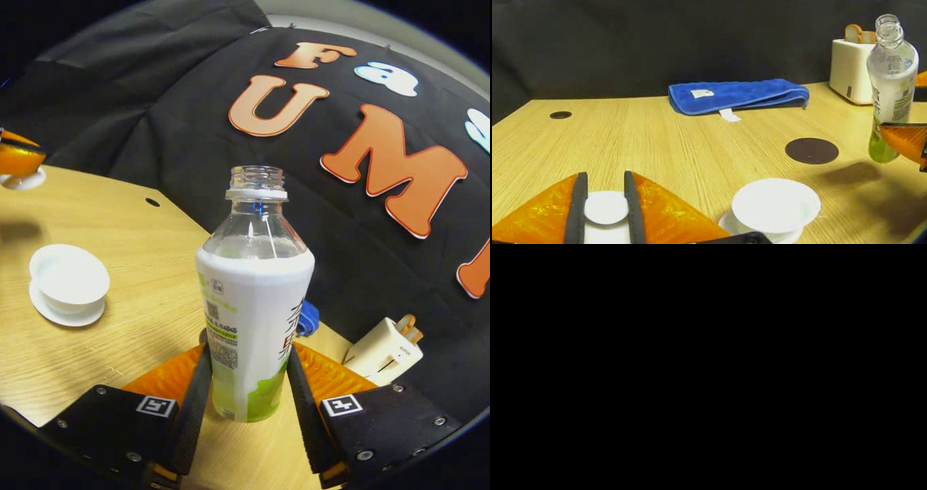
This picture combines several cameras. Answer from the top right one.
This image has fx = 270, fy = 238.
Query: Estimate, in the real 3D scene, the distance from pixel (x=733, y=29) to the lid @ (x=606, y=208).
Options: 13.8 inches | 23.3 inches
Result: 23.3 inches
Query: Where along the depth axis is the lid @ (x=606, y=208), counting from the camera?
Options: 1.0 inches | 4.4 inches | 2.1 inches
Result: 4.4 inches
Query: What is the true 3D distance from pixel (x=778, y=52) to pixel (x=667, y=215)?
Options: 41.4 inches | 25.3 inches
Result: 25.3 inches
